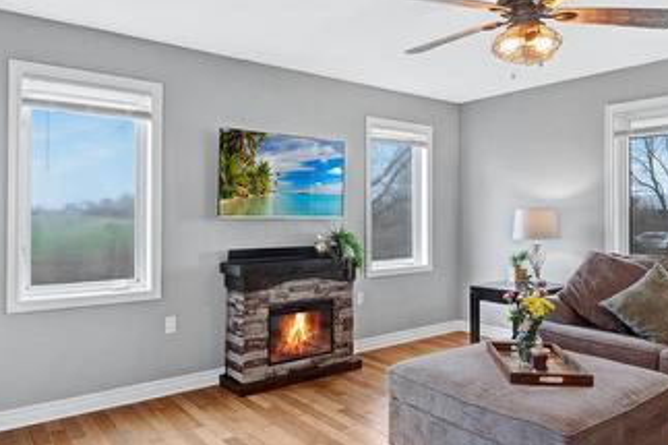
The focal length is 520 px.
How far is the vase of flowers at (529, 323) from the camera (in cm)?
253.7
